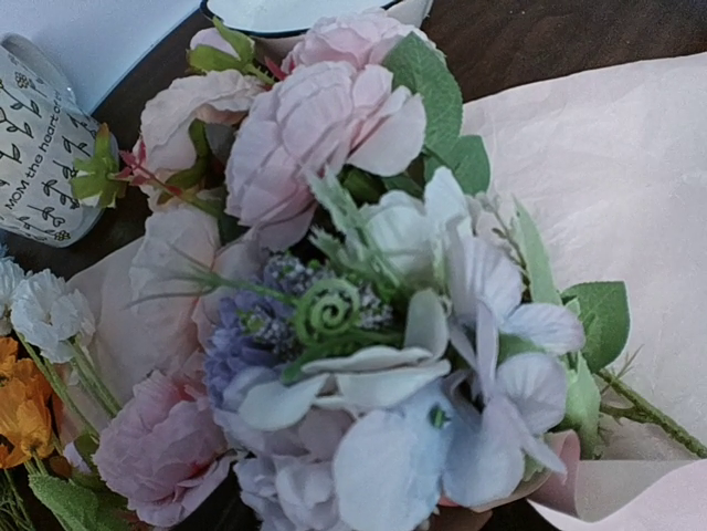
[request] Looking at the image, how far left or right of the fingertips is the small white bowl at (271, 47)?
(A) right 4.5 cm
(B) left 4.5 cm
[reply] (B) left 4.5 cm
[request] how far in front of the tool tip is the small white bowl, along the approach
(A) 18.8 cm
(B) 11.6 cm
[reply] (B) 11.6 cm
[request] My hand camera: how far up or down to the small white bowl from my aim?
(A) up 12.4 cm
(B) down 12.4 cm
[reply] (A) up 12.4 cm
